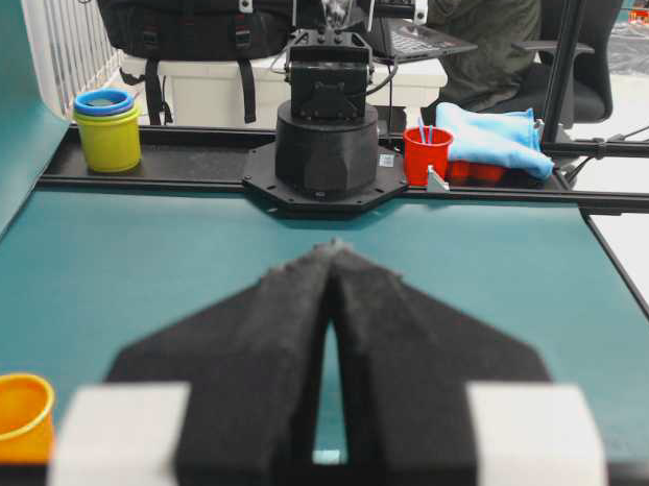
How far into the scene is the red cup at pixel (x=427, y=155), counting from the camera (m)?

0.830 m

How far back from the lens is the spot at pixel (x=403, y=151) (m)?

0.934 m

How far away from the viewer does the spot at pixel (x=201, y=261) sit (m)?

0.691 m

For this image, determine the depth of the spot at pixel (x=264, y=31). I need it in m.

1.588 m

Distance, the red cup at pixel (x=427, y=155) to the spot at pixel (x=403, y=151) (m)?

0.107 m

The spot at pixel (x=384, y=251) is how far from the camera (m)?

0.716 m

